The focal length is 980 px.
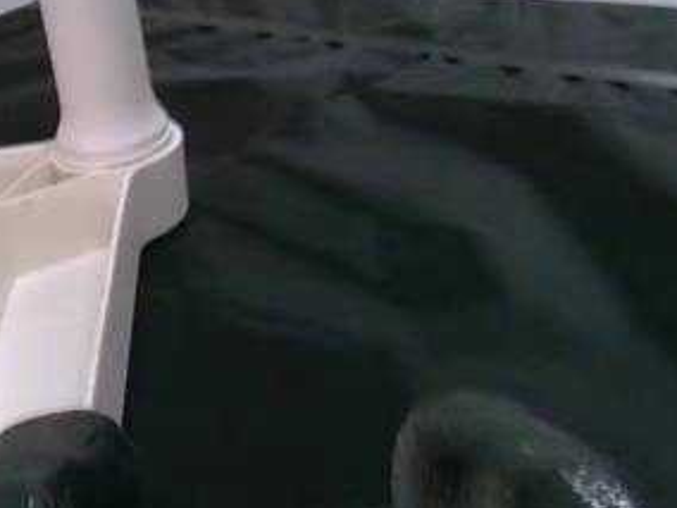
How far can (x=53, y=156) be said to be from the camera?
38.0cm

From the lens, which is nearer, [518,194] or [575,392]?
[575,392]

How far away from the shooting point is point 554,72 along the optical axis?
550 mm

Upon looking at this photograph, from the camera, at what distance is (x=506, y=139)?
479mm

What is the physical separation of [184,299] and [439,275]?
96 mm

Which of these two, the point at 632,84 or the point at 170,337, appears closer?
the point at 170,337

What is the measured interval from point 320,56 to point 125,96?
22.8 cm

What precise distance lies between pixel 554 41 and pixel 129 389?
365mm

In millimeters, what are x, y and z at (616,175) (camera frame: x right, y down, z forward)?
(116, -32, 441)

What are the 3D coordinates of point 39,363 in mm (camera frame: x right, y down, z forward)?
(-97, 35, 306)

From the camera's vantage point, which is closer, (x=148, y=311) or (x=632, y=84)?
(x=148, y=311)

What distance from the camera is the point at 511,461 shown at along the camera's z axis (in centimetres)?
7.8

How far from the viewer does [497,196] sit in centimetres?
43.0

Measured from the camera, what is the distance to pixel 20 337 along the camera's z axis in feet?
1.05

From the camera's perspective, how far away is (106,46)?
369 mm

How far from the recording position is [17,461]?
0.243ft

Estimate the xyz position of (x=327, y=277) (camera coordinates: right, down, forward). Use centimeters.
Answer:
(-0.4, 1.0, 37.5)

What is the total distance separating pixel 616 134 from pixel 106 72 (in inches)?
9.40

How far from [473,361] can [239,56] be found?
1.060 ft

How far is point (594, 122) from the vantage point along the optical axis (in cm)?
49.1

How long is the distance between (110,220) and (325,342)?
0.319 ft
